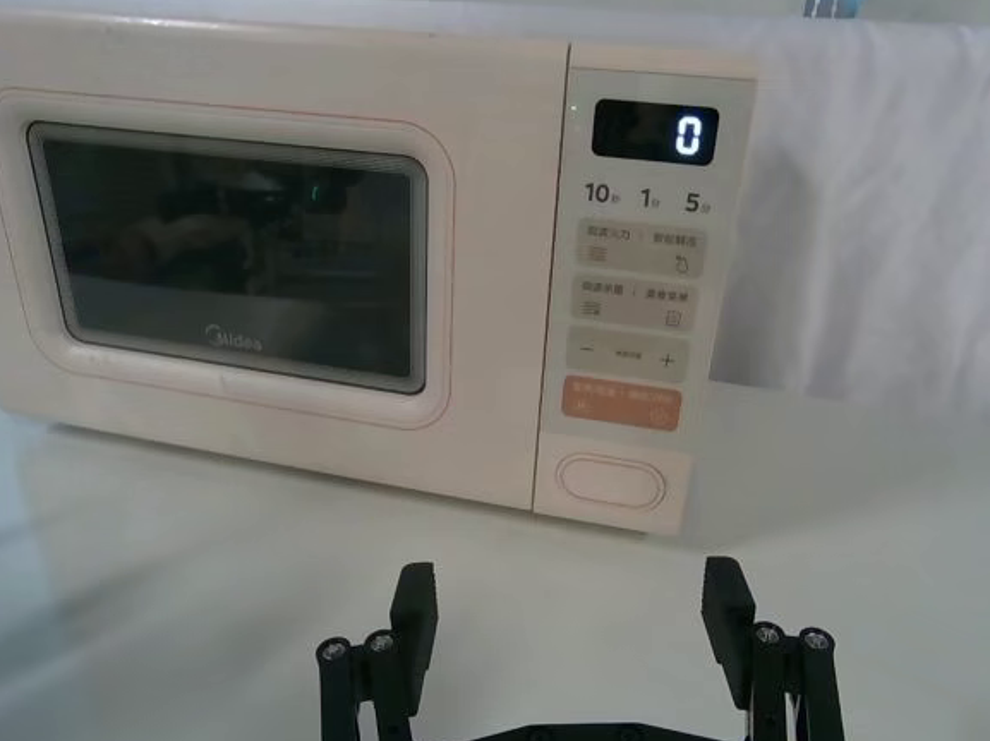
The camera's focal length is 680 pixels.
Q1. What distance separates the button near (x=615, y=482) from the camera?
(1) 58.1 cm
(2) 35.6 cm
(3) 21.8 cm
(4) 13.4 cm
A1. 2

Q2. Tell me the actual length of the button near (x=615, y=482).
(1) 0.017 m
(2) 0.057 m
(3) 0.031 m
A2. 2

